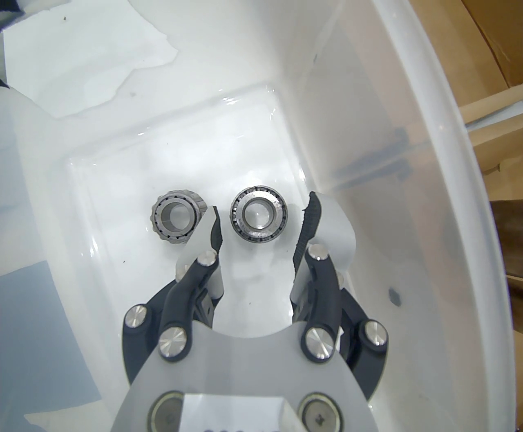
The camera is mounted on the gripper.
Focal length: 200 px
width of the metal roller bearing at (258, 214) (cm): 3.8
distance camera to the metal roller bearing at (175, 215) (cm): 14.0
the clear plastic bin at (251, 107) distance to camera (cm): 14.6
